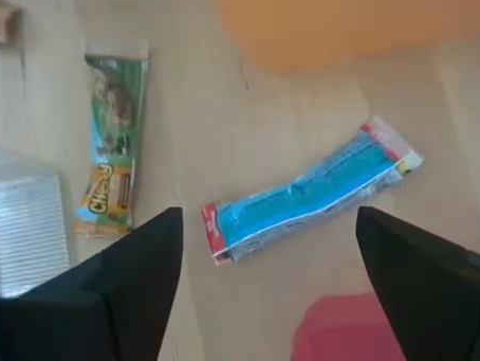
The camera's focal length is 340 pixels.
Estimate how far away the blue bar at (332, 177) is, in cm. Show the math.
Actual size ≈ 14.1 cm
Edges: (208, 243), (405, 139)
Size in the image = √((405 - 208)² + (243 - 139)²) = 223 px
Depth = focal length × actual size / size in the image = 340 × 14.1 / 223 = 21.5 cm
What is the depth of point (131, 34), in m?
0.256
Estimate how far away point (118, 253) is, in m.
0.073
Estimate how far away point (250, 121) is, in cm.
24.0
